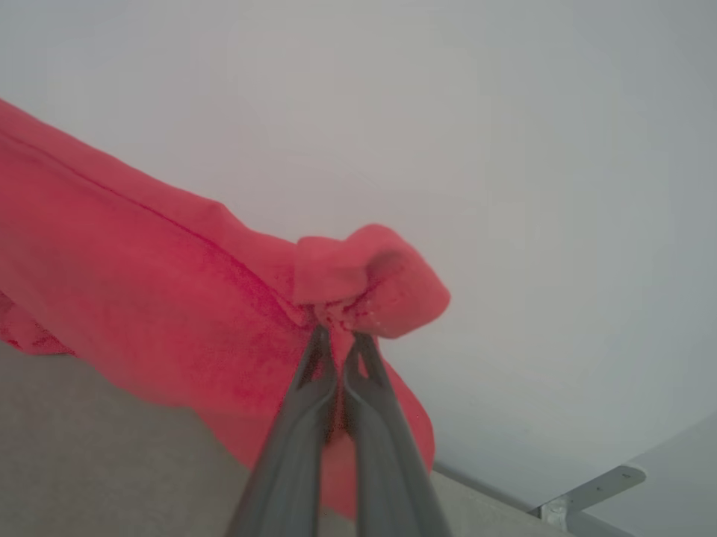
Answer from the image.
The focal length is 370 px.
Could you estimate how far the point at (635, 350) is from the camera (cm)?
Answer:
roughly 35.4 cm
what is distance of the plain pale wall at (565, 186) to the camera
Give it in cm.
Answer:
roughly 28.0 cm
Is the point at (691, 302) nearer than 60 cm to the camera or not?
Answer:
yes
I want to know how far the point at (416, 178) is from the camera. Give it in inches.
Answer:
roughly 11.7 in
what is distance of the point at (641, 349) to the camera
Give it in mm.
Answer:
roughly 353 mm
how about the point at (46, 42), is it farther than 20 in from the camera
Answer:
no
